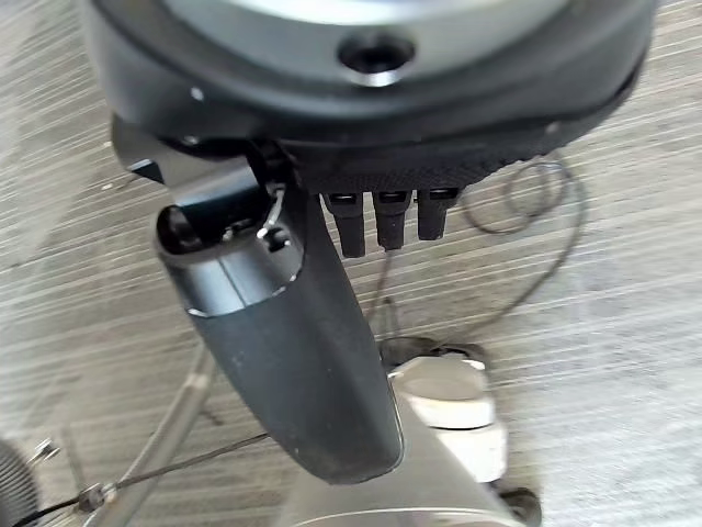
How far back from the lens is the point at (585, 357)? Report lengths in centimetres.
54 cm
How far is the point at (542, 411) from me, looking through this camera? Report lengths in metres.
0.55 m
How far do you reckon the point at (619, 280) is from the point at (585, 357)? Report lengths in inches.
5 in
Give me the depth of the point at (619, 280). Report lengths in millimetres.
528 mm
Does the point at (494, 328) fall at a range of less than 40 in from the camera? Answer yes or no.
Yes
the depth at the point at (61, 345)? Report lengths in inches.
31 in
